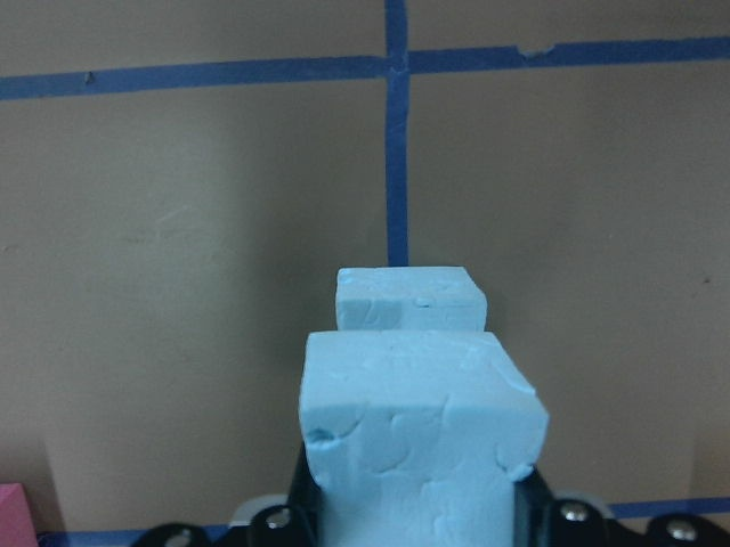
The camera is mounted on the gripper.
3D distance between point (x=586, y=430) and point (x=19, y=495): 306 millimeters
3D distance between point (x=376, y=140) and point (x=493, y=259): 80 millimeters
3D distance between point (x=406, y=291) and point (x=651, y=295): 134 millimeters
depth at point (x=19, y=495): 284 millimeters
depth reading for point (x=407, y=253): 258 millimeters
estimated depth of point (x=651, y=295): 263 millimeters
